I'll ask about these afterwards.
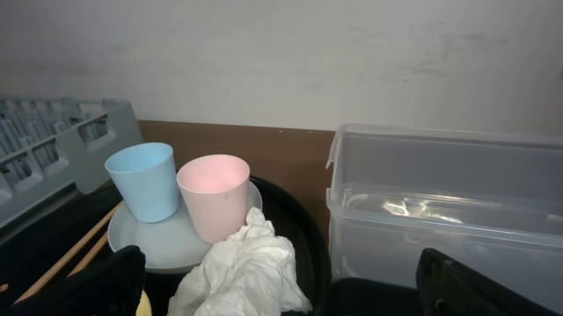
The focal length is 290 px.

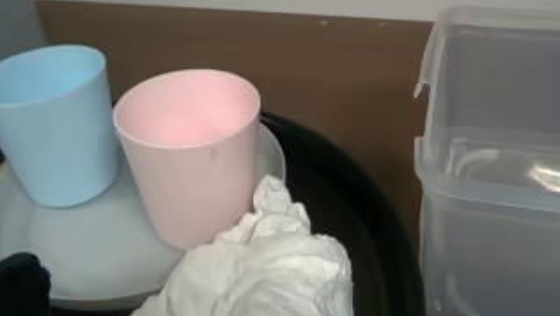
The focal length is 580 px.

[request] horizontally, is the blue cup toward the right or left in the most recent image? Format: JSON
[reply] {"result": "left"}
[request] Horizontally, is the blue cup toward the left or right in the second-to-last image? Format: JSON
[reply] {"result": "left"}
